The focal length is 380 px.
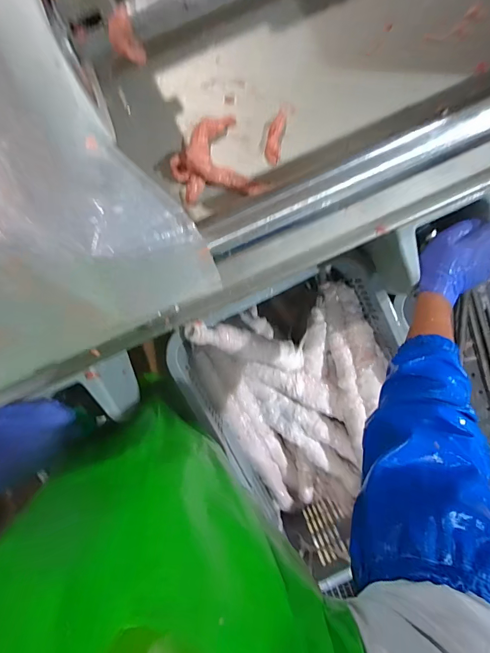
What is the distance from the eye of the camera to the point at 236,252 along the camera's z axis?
374 mm

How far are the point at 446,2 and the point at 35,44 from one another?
47.9 cm

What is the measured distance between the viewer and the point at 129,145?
456 millimetres

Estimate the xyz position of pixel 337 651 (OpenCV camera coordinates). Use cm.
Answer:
(4.9, 17.1, 19.8)

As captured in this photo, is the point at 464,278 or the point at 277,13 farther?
the point at 464,278

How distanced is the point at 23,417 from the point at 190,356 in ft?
1.02

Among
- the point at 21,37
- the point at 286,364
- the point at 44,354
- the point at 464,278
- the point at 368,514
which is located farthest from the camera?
the point at 286,364

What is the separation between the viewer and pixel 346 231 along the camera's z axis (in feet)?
1.55

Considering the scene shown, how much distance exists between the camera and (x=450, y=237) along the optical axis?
0.50 m

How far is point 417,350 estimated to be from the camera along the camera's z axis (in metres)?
0.46

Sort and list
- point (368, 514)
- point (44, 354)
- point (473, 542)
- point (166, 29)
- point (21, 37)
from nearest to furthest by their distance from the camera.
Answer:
point (21, 37)
point (44, 354)
point (473, 542)
point (368, 514)
point (166, 29)

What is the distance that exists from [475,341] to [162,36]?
87.7 cm

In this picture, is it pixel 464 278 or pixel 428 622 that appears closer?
pixel 428 622

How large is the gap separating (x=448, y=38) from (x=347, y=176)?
0.25m

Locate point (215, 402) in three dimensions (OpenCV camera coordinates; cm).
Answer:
(-5.5, 14.4, 72.4)

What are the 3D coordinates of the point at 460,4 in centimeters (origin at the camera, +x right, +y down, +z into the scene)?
(25.0, -37.5, 44.9)

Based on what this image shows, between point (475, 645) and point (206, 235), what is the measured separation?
354 mm

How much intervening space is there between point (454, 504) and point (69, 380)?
429mm

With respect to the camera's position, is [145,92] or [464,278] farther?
[464,278]

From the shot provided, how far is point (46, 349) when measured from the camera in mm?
234

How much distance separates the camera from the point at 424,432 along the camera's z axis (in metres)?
0.35

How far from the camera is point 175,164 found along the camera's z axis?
1.406 ft

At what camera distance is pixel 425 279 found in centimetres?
52.1
